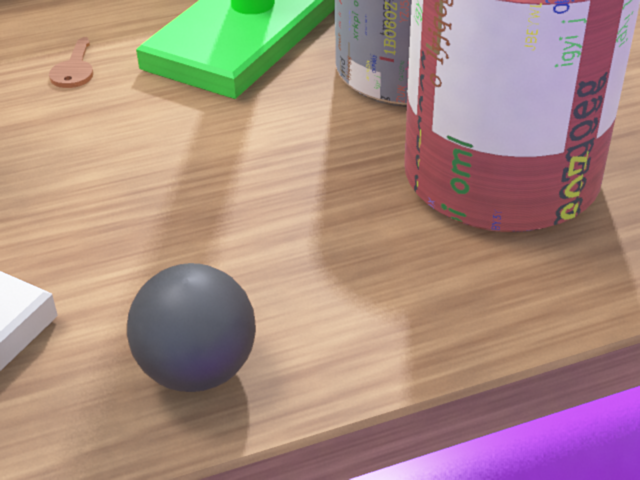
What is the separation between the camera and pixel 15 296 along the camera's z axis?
1.186ft

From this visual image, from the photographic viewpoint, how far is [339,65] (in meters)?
0.483

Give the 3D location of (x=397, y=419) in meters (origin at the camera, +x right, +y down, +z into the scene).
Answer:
(0.026, 0.060, 0.340)

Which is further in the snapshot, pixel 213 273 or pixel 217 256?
pixel 217 256

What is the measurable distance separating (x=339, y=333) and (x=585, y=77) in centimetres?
12.5

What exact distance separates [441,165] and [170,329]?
5.18 inches

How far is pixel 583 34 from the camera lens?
34.2cm

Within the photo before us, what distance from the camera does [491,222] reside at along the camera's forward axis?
39.6 centimetres

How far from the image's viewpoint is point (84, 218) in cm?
41.7

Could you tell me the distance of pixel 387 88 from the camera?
1.523 ft

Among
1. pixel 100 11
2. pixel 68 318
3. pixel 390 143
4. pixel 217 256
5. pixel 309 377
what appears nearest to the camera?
pixel 309 377

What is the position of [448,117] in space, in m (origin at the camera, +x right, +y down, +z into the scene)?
(0.047, -0.045, 0.375)

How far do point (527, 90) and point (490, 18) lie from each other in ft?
0.099

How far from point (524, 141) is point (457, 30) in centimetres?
4.9

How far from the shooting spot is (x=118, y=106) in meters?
0.477

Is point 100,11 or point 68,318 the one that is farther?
point 100,11

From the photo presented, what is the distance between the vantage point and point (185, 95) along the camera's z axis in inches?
19.03

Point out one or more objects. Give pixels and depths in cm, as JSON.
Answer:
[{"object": "key", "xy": [73, 68], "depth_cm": 49.8}]
